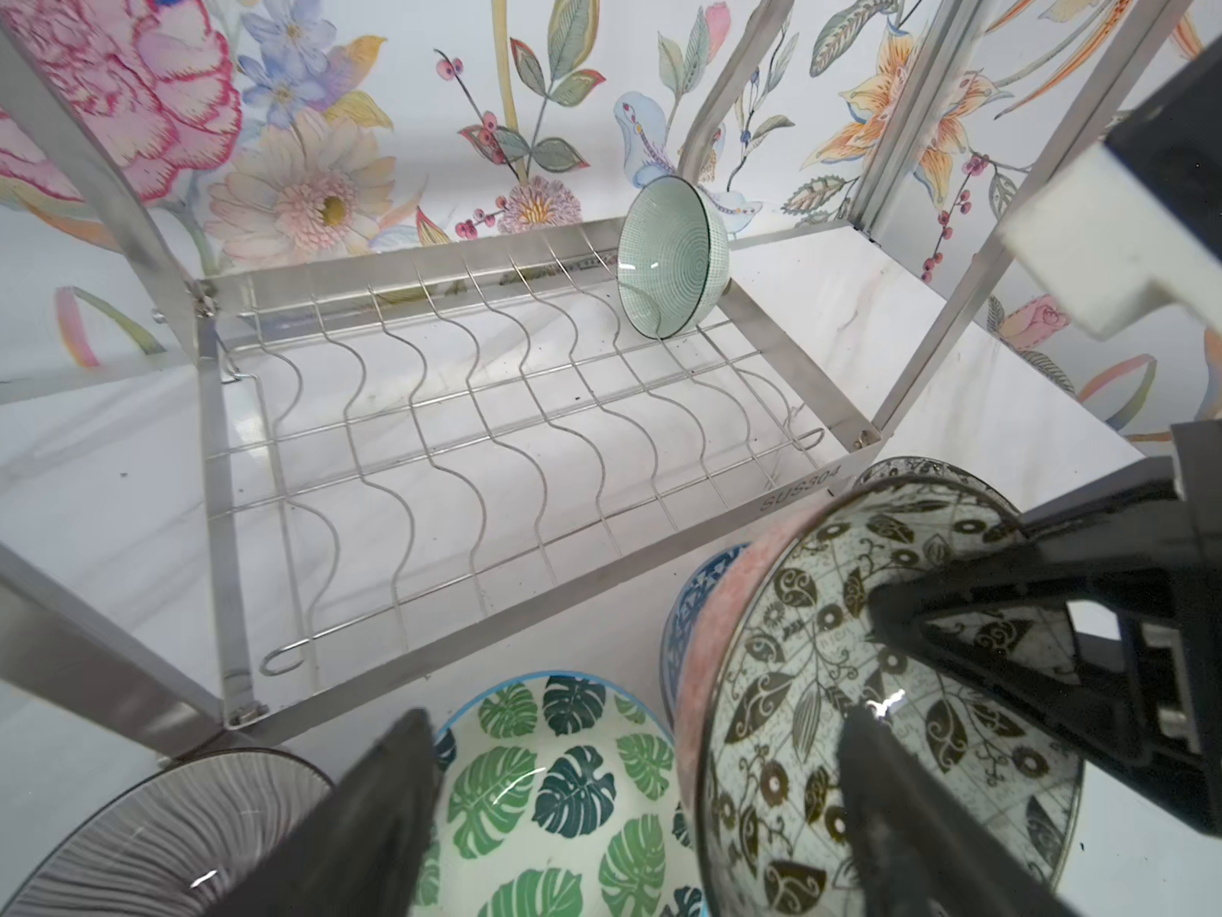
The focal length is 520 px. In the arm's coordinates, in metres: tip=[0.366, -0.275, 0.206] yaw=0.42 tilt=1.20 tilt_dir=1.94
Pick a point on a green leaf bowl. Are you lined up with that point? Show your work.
Green leaf bowl: pixel (547, 793)
Where the gripper would land if lowered straight down: (578, 856)
Error right in the picture ≈ -0.017 m
Error up in the picture ≈ 0.022 m
Picture right, in the arm's axes = (cos(yaw), sin(yaw)) = (cos(0.42), sin(0.42)) = (0.913, 0.408)
Picture up, in the arm's axes = (-sin(yaw), cos(yaw)) = (-0.408, 0.913)
Move = error right * picture right + error up * picture up = -0.017 * (0.913, 0.408) + 0.022 * (-0.408, 0.913) = (-0.024, 0.013) m
Goal = tip + move = (0.366, -0.275) + (-0.024, 0.013) = (0.342, -0.262) m
Distance to move = sqrt((-0.024)^2 + 0.013^2) = 0.027 m
Lined up (within 0.02 m)? 0.027 >= 0.02, so no
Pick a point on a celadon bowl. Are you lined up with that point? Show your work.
Celadon bowl: pixel (670, 254)
Where the gripper would land if lowered straight down: (578, 856)
Error right in the picture ≈ 0.047 m
Error up in the picture ≈ 0.362 m
Picture right, in the arm's axes = (cos(yaw), sin(yaw)) = (cos(0.42), sin(0.42)) = (0.913, 0.408)
Picture up, in the arm's axes = (-sin(yaw), cos(yaw)) = (-0.408, 0.913)
Move = error right * picture right + error up * picture up = 0.047 * (0.913, 0.408) + 0.362 * (-0.408, 0.913) = (-0.105, 0.350) m
Goal = tip + move = (0.366, -0.275) + (-0.105, 0.350) = (0.261, 0.075) m
Distance to move = sqrt((-0.105)^2 + 0.350^2) = 0.365 m
Lined up (within 0.02 m)? 0.365 >= 0.02, so no
